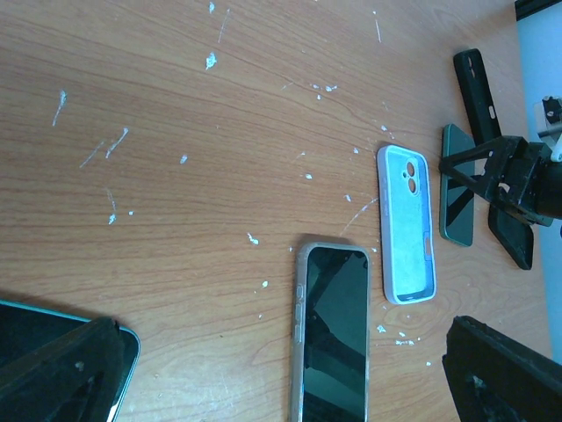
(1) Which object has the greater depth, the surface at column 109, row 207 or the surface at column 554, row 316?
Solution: surface at column 554, row 316
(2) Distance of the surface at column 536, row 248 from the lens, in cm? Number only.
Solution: 62.6
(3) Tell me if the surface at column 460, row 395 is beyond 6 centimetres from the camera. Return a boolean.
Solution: True
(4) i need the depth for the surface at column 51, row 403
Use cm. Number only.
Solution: 6.8
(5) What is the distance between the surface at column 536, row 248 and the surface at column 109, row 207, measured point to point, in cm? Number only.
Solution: 72.5
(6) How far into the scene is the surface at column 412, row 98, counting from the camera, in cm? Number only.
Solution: 38.6
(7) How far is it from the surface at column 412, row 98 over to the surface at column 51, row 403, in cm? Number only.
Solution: 40.9
